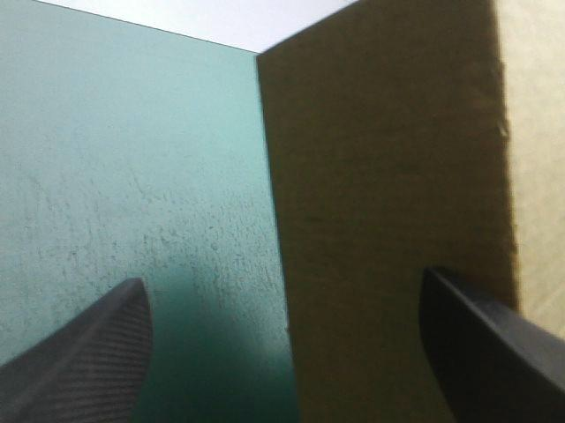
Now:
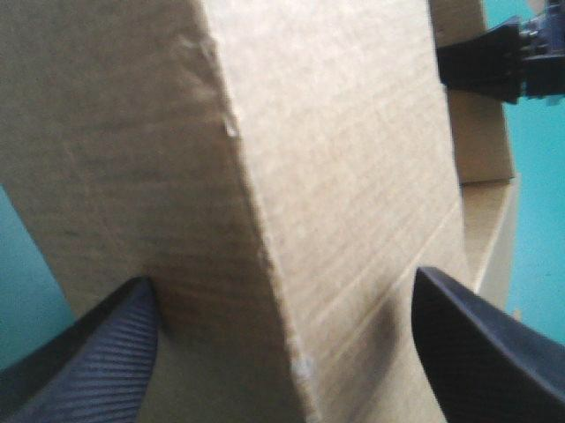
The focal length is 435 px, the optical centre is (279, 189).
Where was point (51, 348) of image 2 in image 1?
on the gripper
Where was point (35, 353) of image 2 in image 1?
on the gripper
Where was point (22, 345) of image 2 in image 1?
out of view
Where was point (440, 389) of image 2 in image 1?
on the gripper
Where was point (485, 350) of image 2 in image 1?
on the gripper
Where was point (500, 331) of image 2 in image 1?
on the gripper
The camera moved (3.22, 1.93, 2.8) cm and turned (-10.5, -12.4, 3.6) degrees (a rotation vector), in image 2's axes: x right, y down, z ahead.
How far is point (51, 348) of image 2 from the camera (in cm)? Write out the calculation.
Same point in image 1: it moves with the camera, so can't triangulate
Depth ≈ 8.2 cm
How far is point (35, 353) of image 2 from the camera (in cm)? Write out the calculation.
Same point in image 1: it moves with the camera, so can't triangulate
Depth ≈ 8.1 cm
